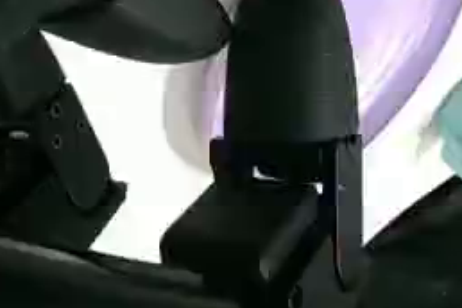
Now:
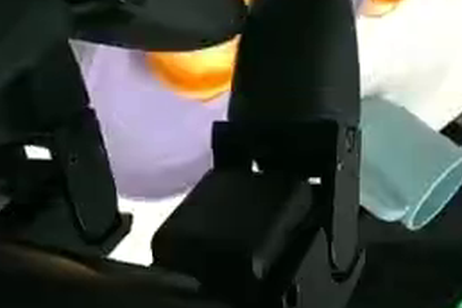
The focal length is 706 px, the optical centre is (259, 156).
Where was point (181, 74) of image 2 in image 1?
hidden
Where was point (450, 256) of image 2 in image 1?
out of view
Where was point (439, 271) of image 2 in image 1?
out of view
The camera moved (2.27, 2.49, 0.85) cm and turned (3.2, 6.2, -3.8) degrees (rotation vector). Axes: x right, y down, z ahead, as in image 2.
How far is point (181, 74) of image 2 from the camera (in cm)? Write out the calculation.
In image 1: hidden, so can't triangulate
Depth by eye ≈ 33.0 cm
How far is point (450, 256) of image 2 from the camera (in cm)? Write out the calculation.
In image 1: out of view, so can't triangulate
Depth by eye ≈ 110.6 cm
